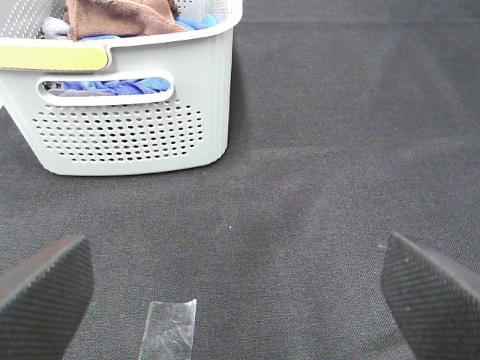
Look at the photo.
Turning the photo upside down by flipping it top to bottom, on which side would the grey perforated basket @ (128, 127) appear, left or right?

Left.

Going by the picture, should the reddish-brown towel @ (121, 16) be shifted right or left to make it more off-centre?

Left.

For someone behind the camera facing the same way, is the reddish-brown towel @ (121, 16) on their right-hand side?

No.

